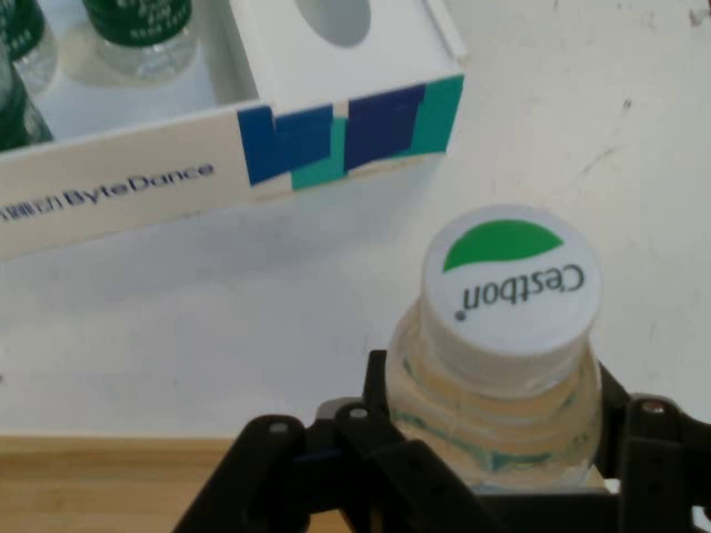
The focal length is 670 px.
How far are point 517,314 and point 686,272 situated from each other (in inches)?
11.44

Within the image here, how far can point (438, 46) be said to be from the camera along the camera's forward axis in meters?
0.34

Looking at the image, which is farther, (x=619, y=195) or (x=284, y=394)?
(x=619, y=195)

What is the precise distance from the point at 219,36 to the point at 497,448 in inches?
14.27

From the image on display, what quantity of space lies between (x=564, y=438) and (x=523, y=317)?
3.7cm

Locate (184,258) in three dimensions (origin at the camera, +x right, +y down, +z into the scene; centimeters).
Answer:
(-9.4, -0.4, 37.1)

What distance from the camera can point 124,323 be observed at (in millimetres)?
353

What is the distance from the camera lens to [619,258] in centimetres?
37.8

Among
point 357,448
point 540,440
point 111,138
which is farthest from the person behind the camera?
point 111,138

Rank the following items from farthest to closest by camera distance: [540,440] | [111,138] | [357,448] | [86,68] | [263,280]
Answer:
[86,68]
[263,280]
[111,138]
[540,440]
[357,448]

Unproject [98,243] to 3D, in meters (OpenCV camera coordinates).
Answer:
(-0.142, -0.012, 0.374)

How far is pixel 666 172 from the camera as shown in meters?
0.41

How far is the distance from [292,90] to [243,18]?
51 mm

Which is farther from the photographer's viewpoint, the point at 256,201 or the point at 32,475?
the point at 256,201

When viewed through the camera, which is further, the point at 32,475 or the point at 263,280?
the point at 263,280

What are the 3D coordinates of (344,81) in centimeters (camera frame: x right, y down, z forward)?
(-0.6, -9.2, 33.5)

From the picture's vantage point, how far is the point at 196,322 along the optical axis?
1.161 feet

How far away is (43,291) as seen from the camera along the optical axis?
0.36 meters

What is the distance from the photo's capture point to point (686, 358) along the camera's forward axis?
0.35 m

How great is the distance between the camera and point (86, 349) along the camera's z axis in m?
0.35

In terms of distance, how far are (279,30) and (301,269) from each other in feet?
0.41

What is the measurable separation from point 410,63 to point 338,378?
0.16 meters

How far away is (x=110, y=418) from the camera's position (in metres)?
0.33
